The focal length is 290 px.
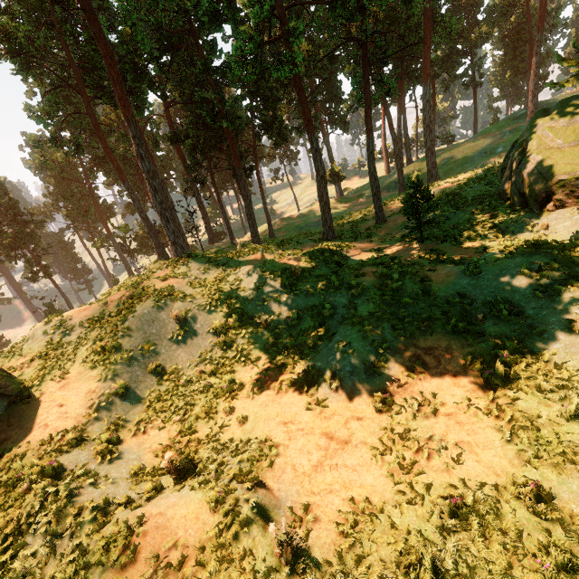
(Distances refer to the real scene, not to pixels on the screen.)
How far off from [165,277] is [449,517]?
15361 millimetres

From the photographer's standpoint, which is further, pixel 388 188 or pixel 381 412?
pixel 388 188

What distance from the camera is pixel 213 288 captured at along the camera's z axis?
15.5m

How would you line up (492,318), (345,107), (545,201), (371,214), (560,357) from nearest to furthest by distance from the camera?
(560,357) < (492,318) < (545,201) < (371,214) < (345,107)

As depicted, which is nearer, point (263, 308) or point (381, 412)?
point (381, 412)

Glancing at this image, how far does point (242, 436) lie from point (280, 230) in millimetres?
36505

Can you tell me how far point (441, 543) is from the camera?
15.1ft

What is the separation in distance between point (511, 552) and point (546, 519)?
82cm

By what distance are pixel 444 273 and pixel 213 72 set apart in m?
20.9

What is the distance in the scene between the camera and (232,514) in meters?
5.66

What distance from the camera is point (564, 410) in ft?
19.2

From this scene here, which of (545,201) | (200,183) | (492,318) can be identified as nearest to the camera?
(492,318)

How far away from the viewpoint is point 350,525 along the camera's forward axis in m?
5.33

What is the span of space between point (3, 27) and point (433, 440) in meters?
33.2

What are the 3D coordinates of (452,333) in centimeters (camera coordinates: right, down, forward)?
(516, 139, 914)

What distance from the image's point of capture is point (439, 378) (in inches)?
313

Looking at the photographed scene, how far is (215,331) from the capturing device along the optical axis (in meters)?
13.4

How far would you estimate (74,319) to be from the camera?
14.7 m

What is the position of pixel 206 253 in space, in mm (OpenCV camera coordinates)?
(-5924, -2557, 20719)

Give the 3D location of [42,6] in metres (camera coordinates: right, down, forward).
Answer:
(-19.75, -22.57, 23.11)

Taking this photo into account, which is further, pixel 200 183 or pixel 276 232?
pixel 276 232

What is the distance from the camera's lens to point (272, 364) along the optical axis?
11.3 meters

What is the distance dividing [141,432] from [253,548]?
6532 millimetres
